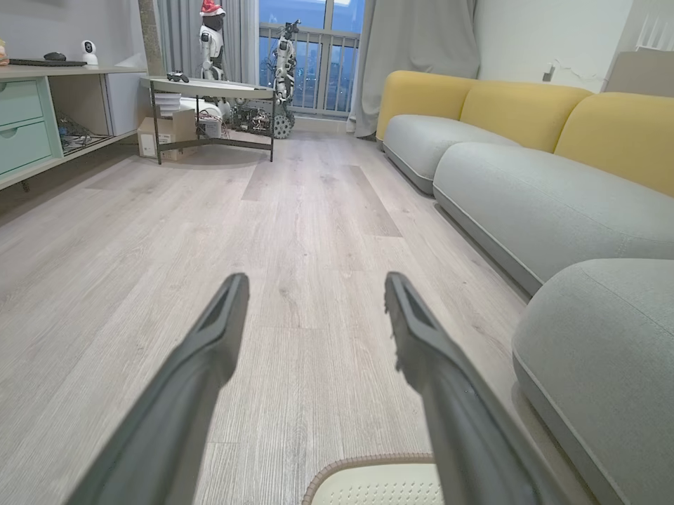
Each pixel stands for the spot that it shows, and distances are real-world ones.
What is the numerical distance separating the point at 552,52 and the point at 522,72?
11.82 inches

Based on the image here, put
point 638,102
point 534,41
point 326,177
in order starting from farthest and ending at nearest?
point 534,41 > point 326,177 > point 638,102

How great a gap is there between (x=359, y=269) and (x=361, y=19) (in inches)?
128.29

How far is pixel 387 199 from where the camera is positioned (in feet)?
6.158

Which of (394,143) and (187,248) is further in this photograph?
(394,143)

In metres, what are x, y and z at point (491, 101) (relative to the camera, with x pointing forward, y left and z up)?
(2.371, -1.070, 1.055)

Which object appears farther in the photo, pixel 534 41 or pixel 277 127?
pixel 277 127

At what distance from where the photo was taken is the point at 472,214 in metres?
1.422

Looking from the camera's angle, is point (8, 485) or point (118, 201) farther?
point (118, 201)

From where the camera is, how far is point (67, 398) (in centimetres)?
63.6

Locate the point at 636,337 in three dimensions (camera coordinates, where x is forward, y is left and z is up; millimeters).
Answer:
(486, -423, -121)

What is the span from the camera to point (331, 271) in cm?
115.4

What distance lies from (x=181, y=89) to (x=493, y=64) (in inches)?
101.77

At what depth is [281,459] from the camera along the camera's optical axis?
59.0cm

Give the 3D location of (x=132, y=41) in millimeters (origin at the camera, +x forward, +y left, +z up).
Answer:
(2466, 1562, 1613)

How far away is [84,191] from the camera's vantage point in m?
1.536

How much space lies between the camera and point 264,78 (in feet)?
11.325

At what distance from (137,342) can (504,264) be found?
1130 mm

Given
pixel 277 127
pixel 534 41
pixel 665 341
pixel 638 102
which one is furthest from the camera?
pixel 277 127

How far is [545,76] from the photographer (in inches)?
90.24

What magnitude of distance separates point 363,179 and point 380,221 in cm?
68.0

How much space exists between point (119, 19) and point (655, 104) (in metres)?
3.143

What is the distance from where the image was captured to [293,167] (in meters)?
2.226
